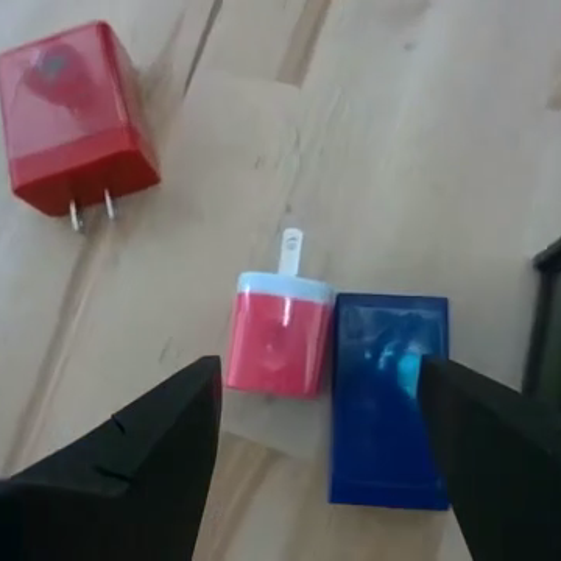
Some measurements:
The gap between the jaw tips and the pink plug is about 3.2 cm.
